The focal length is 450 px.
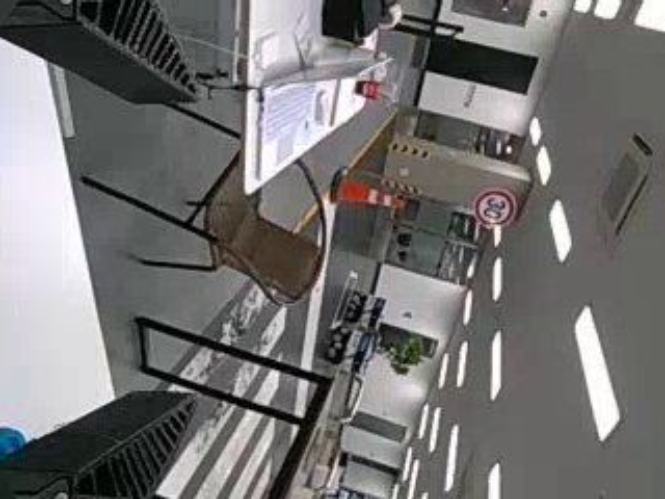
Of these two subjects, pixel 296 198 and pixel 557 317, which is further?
pixel 557 317

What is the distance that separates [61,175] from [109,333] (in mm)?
1620

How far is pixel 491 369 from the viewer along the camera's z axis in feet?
21.568

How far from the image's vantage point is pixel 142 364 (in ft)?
7.424

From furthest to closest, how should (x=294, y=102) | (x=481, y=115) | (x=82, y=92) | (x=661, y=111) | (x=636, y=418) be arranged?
(x=481, y=115)
(x=661, y=111)
(x=636, y=418)
(x=82, y=92)
(x=294, y=102)

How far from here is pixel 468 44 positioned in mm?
8784

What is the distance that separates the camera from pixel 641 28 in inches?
170.11

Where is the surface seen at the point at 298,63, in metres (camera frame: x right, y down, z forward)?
(-0.090, -0.501, 1.217)

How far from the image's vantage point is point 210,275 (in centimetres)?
274.2

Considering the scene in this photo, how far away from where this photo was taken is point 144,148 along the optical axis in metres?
1.845

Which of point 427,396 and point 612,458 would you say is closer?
point 612,458

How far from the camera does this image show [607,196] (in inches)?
155.00

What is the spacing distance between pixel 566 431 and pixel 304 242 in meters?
3.034

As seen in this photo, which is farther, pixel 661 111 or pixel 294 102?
pixel 661 111

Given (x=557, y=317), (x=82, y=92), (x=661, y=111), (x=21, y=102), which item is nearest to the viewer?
(x=21, y=102)

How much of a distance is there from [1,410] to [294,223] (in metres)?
3.621

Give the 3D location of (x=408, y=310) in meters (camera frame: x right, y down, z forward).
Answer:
(1.736, 1.391, 10.117)

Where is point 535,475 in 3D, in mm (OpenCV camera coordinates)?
(1879, 2097, 4007)

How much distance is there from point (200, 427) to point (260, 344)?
95.8 cm

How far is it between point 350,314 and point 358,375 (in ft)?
3.855

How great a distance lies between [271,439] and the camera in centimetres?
548.7

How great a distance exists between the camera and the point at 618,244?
11.627 feet

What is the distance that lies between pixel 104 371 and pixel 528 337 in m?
5.348
